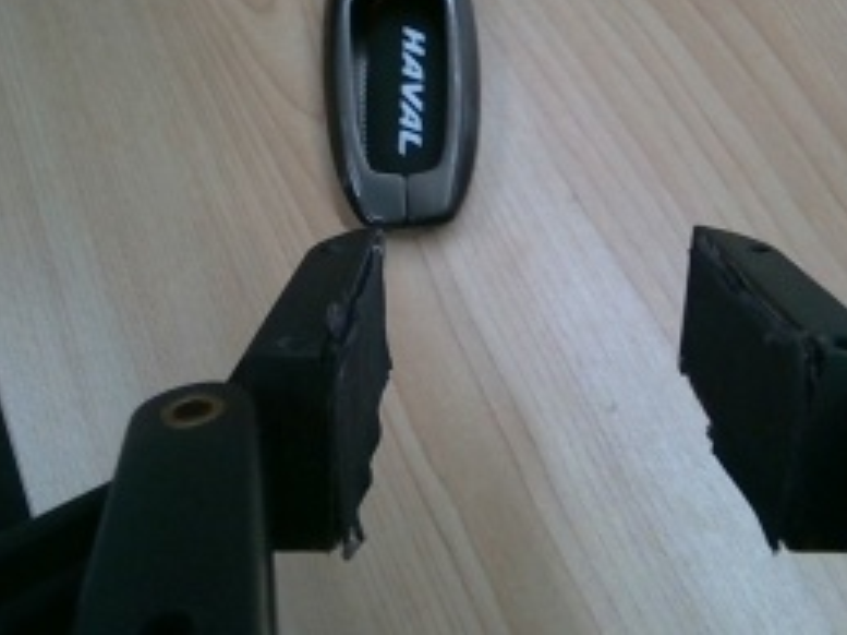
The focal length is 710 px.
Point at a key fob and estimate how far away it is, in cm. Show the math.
Location: (403, 31)
Edges: (330, 50), (477, 41)
Apparent size = √((477 - 330)² + (50 - 41)²) = 147 px
Real size ≈ 3.9 cm
Depth = focal length · real size / apparent size = 710 · 3.9 / 147 = 18.8 cm
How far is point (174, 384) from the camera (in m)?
0.176
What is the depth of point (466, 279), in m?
0.186
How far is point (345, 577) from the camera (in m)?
0.163
